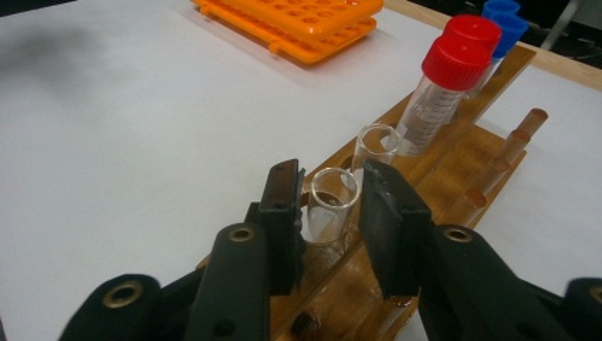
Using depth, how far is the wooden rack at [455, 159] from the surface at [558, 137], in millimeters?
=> 122 mm
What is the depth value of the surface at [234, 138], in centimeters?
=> 26.5 cm
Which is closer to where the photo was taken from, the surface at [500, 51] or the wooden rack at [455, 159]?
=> the surface at [500, 51]
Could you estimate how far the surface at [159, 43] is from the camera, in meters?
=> 0.368 m
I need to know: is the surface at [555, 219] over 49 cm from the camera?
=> no
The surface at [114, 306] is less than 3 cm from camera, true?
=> no
